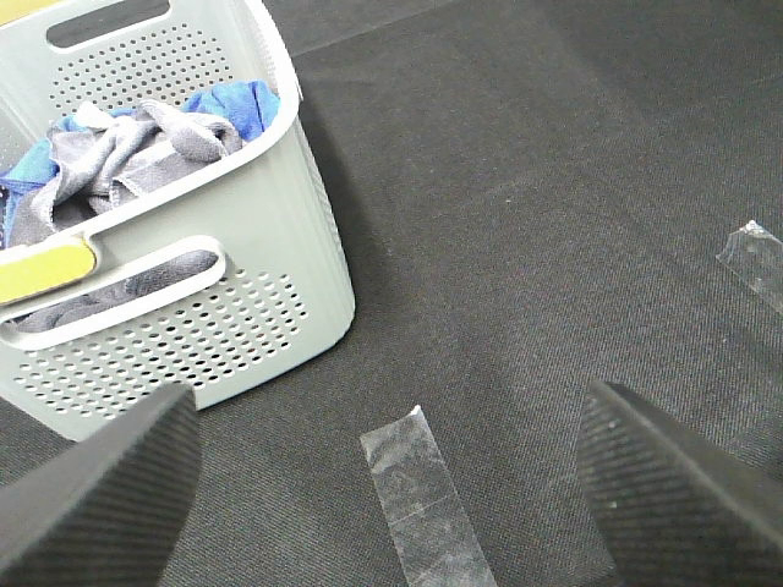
Prompt: Would advancing the gripper 5 inches along its pointing direction leave the fingertips short of the point level with the grey perforated plastic basket at <240, 323>? True or false?
Response: true

Prompt: Take the bright blue cloth at <248, 104> as the reference point: in the frame, is the grey perforated plastic basket at <240, 323> up or down from it?
Response: down

Prompt: which way should the gripper go, right or left, to give the bright blue cloth at <248, 104> more room?
Response: right

Prompt: In image coordinates, is the end effector's position right of the grey perforated plastic basket at <240, 323>? True or false?
Response: true

